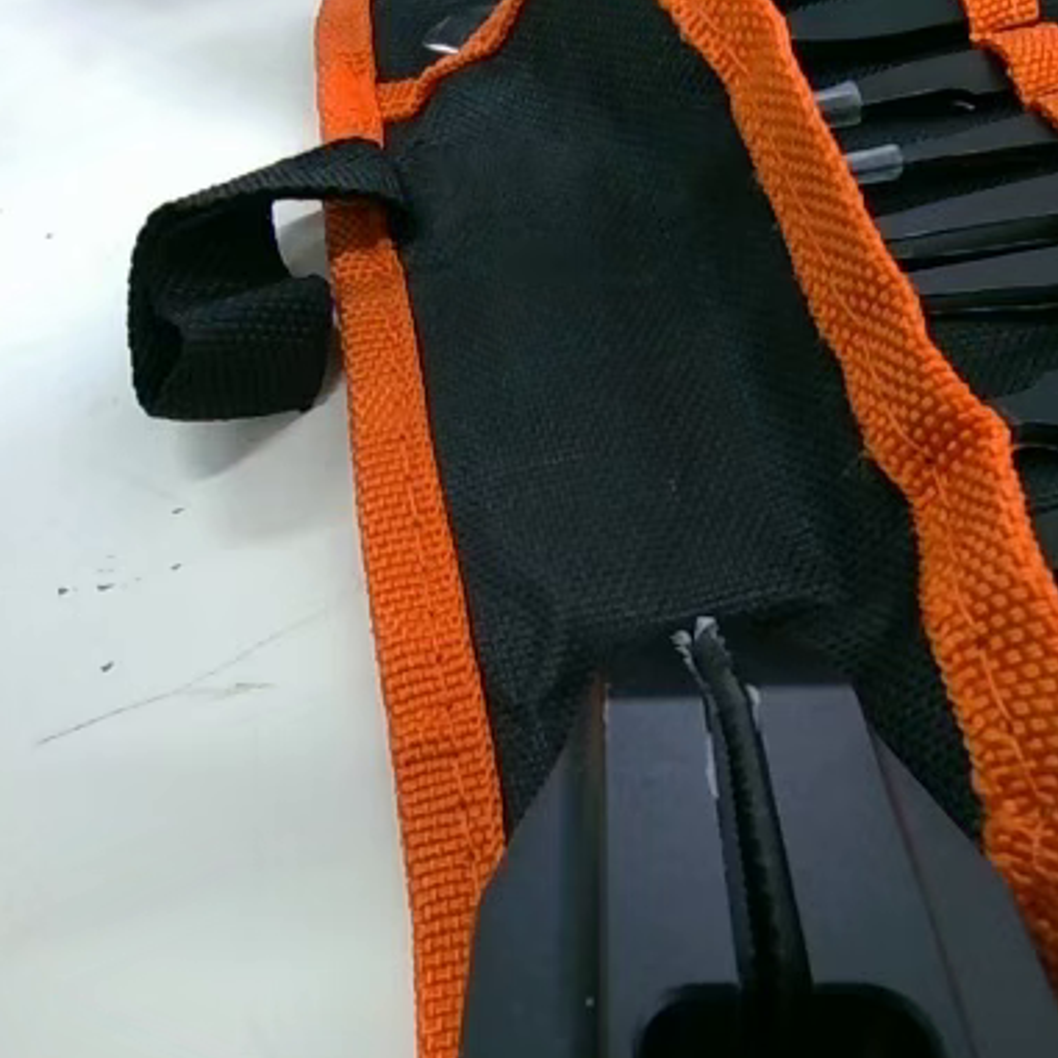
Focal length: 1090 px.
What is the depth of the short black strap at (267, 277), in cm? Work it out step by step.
Physical size ≈ 2.8 cm
Edges: (255, 172), (283, 410)
Size in pixels = sqrt((283 - 255)^2 + (410 - 172)^2) = 240 px
Depth = focal length * physical size / size in pixels = 1090 * 2.8 / 240 = 12.7 cm
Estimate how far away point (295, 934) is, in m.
0.095
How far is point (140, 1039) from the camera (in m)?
0.091
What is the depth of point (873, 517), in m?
0.106
